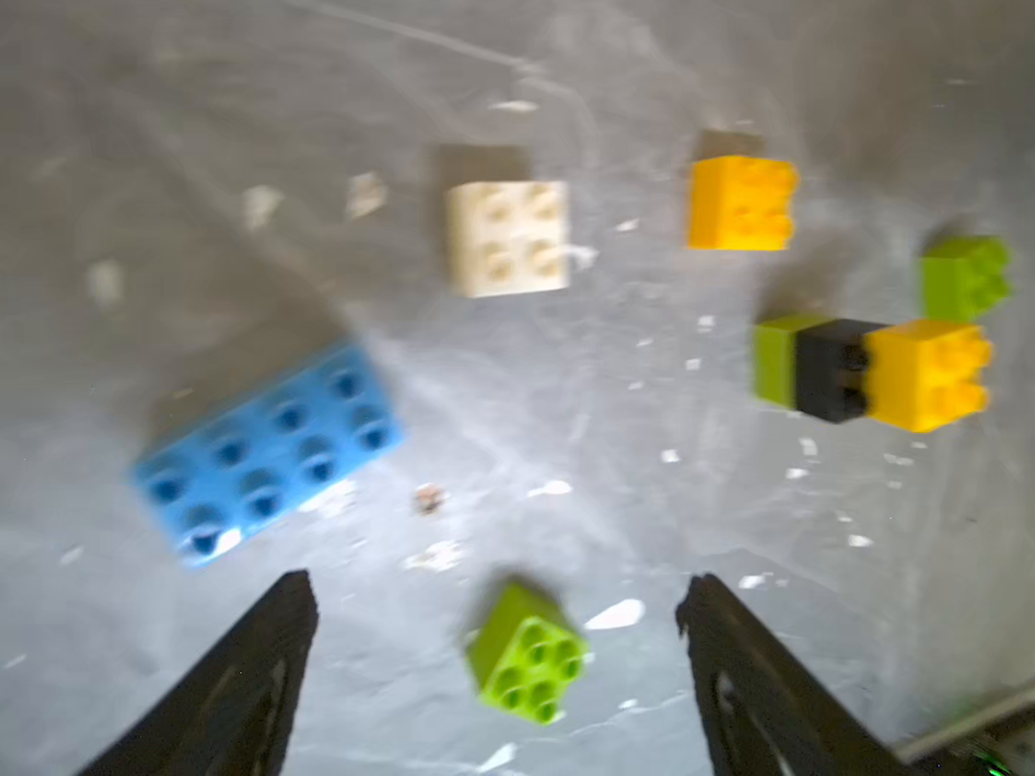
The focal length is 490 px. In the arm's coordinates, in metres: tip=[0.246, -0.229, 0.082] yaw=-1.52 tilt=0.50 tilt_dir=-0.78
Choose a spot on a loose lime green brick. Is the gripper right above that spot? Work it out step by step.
Loose lime green brick: pixel (525, 650)
Going straight down, the gripper lands at: (404, 455)
Gap right in the image ≈ 0.036 m
Gap up in the image ≈ -0.066 m
Image right, in the arm's axes = (cos(yaw), sin(yaw)) = (cos(-1.52), sin(-1.52)) = (0.051, -0.999)
Image up, in the arm's axes = (-sin(yaw), cos(yaw)) = (0.999, 0.051)
Move = gap right × image right + gap up × image up = 0.036 × (0.051, -0.999) + (-0.066) × (0.999, 0.051) = (-0.064, -0.039) m
Goal = tip + move = (0.246, -0.229) + (-0.064, -0.039) = (0.182, -0.268) m
Length of the move = √((-0.064)² + (-0.039)²) = 0.075 m
Lined up (within 0.02 m)? 0.075 ≥ 0.02, so no
